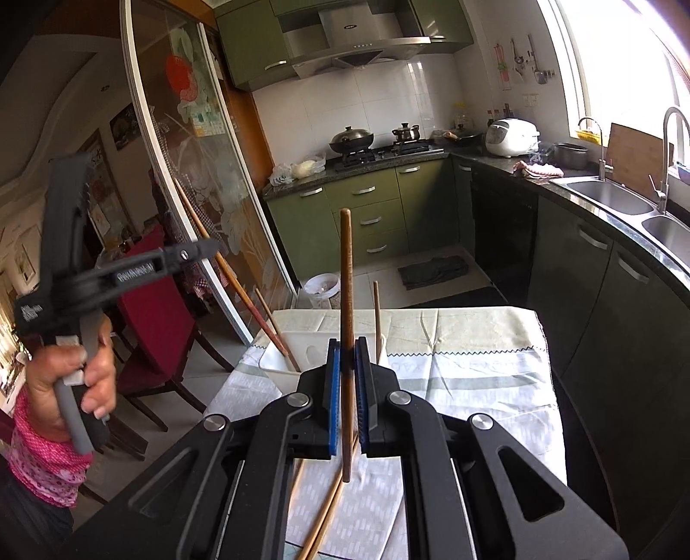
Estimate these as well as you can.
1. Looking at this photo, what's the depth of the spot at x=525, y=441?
24.9 cm
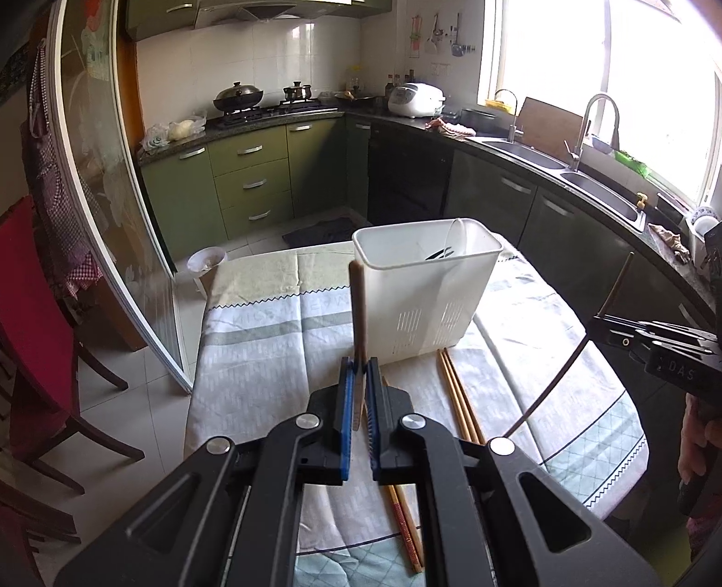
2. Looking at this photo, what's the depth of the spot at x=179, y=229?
142.8 cm
